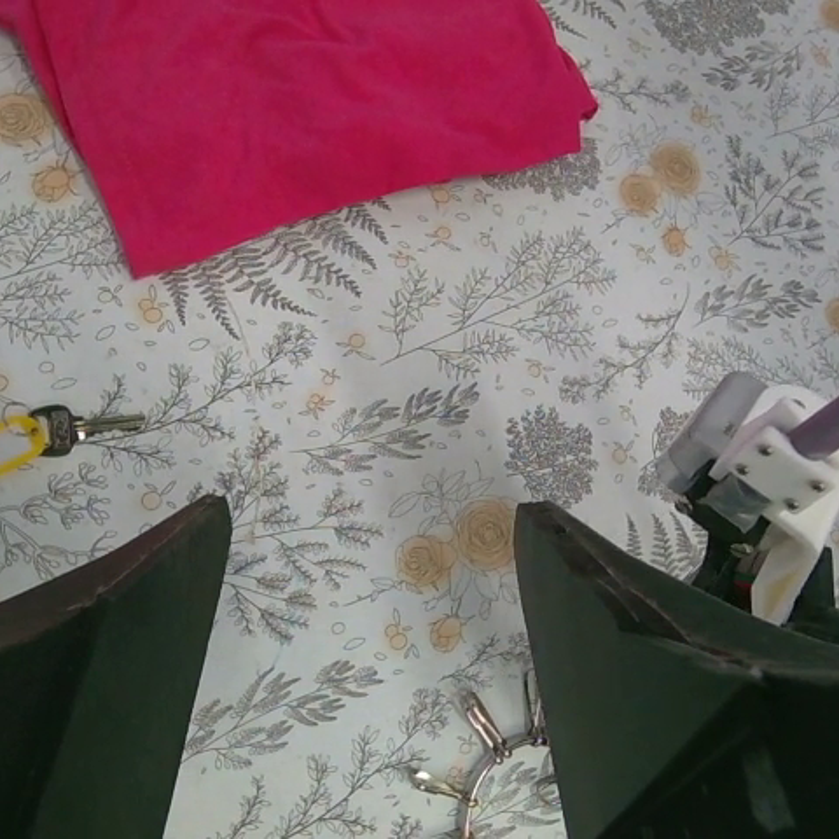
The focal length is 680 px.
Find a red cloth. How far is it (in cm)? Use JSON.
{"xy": [228, 121], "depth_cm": 35.2}
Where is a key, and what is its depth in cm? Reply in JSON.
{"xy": [69, 429], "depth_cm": 31.9}
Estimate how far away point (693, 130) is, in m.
0.472
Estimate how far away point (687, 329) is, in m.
0.436
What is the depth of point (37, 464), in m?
0.314
